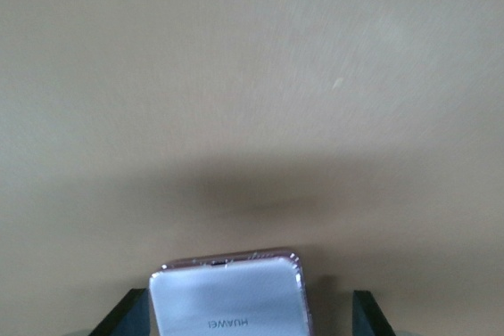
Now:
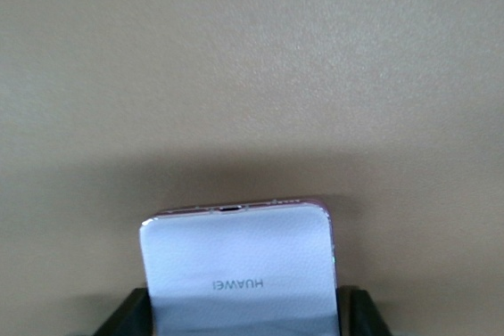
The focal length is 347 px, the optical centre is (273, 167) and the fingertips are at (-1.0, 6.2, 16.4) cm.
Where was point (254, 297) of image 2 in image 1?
[241, 333]
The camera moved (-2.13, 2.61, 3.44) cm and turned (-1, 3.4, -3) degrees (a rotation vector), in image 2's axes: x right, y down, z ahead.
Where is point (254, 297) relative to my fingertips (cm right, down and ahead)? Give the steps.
Match in image 1: (241, 333)
Lens distortion: small
Without the rotation = (241, 333) rotated by (1, -3.4, 3) degrees = (212, 324)
Shift in x = 212 − 254 = -42 px
Pixels from centre = 212 − 273 = -61 px
Depth = (focal length × move right − pixels from centre × move ahead) ÷ shift = (347 × (-2.13) − (-61) × 3.44) ÷ (-42) = (-739.11 − (-209.84)) ÷ (-42) = -529.27 ÷ (-42) = 12.6 cm
Right of the camera = (x − centre x) × depth ÷ focal length = (254 − 273) × 12.6 ÷ 347 = -0.7 cm
Down from the camera = (y − centre y) × depth ÷ focal length = (297 − 167) × 12.6 ÷ 347 = 4.7 cm
From the fingertips = (right, down, depth) − fingertips = (-0.7, 4.7, 12.6) − (-1.0, 6.2, 16.4) = (0.3, -1.5, -3.8) cm
Between the fingers? maybe
